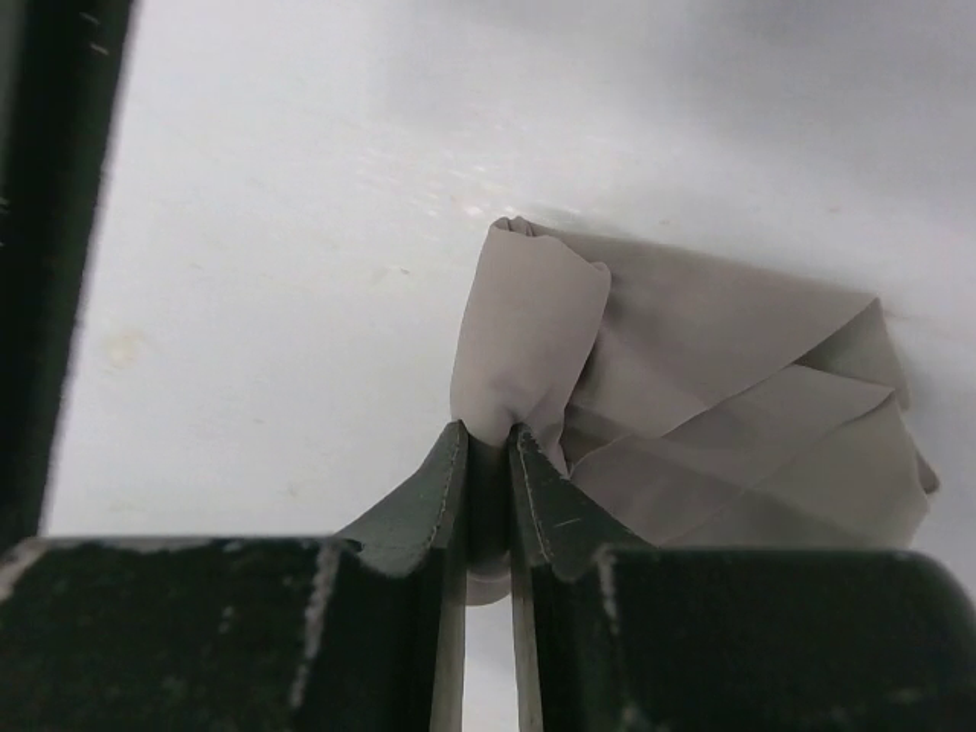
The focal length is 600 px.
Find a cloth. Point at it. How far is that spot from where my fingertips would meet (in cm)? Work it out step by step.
Where the fingertips would meet: at (490, 437), depth: about 14.9 cm
Cloth: at (720, 400), depth: about 15.8 cm
Ahead = object depth - fingertip depth = 15.8 - 14.9 = 0.9 cm
Right of the fingertips: about 6.1 cm
Down from the fingertips: about -0.9 cm
Total distance = sqrt(ahead^2 + right^2 + down^2) = sqrt(0.9^2 + 6.1^2 + (-0.9)^2) = 6.2 cm
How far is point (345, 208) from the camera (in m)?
0.170
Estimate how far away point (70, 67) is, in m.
0.183
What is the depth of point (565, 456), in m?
0.166
